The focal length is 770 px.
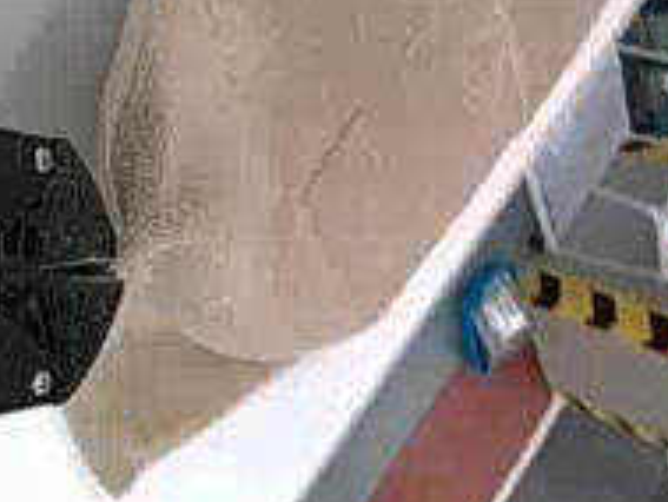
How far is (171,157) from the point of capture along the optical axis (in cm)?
37.8

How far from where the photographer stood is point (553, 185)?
7.704 ft

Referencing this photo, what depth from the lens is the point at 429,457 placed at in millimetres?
2527

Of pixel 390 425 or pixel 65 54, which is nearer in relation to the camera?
pixel 65 54

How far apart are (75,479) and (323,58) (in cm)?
27.2

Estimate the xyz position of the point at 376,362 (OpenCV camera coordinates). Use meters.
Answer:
(0.033, 0.085, 0.584)

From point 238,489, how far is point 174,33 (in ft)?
0.97

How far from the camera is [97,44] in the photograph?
36.1cm

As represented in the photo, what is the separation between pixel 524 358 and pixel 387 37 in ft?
8.19

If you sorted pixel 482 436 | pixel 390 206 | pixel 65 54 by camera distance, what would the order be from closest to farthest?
pixel 65 54, pixel 390 206, pixel 482 436

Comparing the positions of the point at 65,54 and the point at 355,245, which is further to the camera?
the point at 355,245

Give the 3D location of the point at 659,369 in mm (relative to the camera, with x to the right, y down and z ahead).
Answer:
(1003, 365, 2302)

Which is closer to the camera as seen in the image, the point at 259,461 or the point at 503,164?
the point at 259,461

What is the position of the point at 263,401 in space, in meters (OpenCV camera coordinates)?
(-0.046, 0.099, 0.505)

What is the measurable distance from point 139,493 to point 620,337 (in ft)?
6.83

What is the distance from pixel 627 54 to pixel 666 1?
0.23m

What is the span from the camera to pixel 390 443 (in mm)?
2329

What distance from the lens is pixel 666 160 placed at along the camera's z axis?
8.290 feet

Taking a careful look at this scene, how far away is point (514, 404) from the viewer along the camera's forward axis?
287.4cm

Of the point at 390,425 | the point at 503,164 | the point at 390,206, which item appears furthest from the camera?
the point at 390,425

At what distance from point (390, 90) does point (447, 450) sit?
2.28 metres

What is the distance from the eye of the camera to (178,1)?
1.230 feet

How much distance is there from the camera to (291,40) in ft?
1.42
